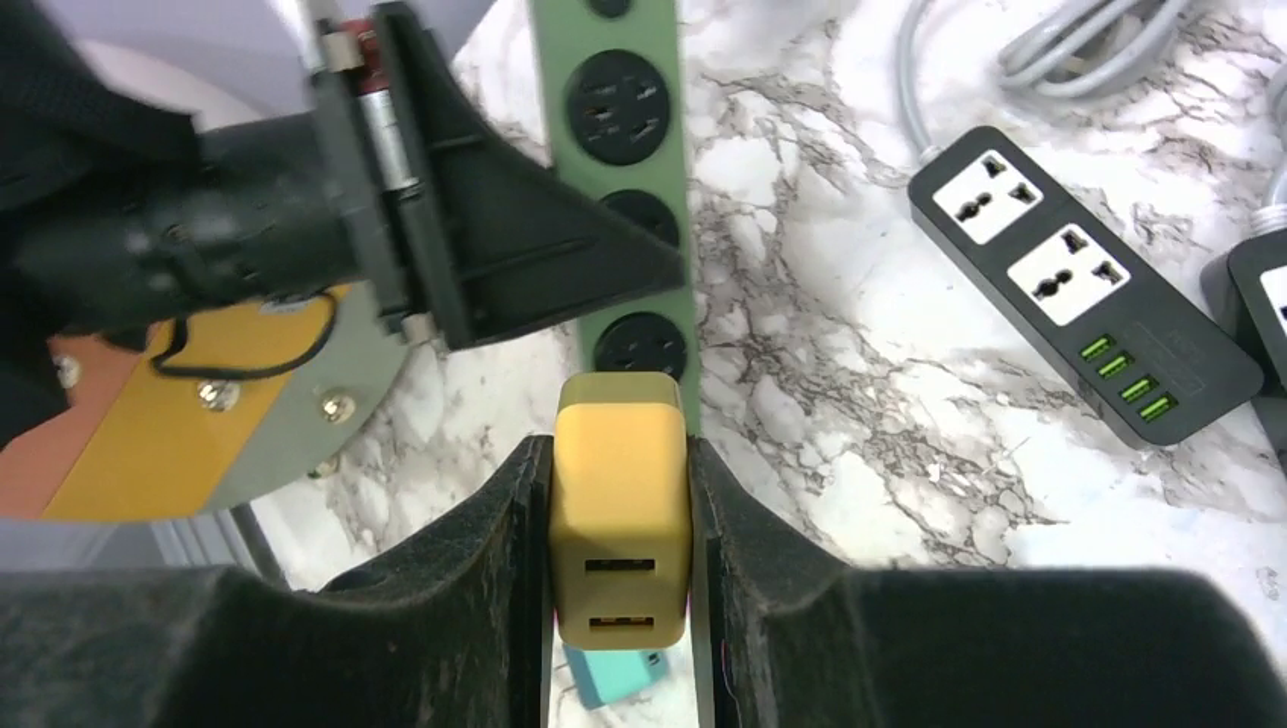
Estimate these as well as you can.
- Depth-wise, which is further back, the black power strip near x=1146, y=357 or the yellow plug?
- The black power strip.
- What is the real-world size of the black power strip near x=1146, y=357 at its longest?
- 0.157 metres.
